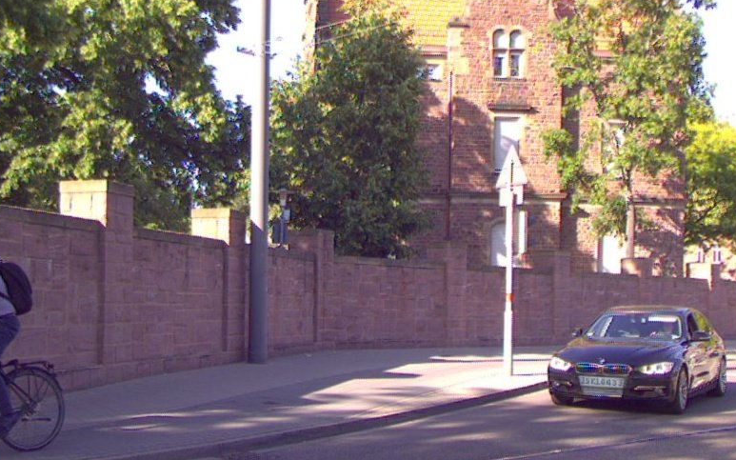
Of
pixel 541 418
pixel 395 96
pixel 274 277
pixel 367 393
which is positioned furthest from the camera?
pixel 395 96

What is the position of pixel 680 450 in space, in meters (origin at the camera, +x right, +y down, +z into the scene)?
(3.08, 2.11, 9.57)

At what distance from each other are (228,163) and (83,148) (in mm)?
5617

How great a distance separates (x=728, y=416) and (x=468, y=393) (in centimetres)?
340

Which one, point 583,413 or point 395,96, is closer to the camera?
point 583,413

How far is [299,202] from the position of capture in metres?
26.7

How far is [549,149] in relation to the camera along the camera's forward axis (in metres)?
45.0

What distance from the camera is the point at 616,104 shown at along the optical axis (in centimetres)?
3913

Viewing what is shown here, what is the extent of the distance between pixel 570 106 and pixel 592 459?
38541 millimetres

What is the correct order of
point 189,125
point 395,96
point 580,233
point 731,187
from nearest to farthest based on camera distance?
1. point 395,96
2. point 189,125
3. point 580,233
4. point 731,187

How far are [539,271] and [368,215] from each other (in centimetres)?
552

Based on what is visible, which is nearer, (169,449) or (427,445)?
(169,449)

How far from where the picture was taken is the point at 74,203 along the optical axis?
41.5ft

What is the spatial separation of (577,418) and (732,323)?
27.7 metres

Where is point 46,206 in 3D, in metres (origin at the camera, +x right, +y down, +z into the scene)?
(-4.06, -0.30, 11.51)

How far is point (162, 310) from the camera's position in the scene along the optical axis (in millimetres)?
14460

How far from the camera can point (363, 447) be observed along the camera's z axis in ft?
29.9

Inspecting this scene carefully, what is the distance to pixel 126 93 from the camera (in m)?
32.6

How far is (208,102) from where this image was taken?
105 feet

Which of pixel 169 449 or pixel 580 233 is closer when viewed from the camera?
pixel 169 449

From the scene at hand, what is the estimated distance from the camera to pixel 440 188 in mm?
44635

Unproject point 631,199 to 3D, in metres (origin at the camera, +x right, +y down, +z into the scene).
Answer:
(12.32, -1.33, 46.18)

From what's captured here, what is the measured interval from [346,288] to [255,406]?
11465 mm
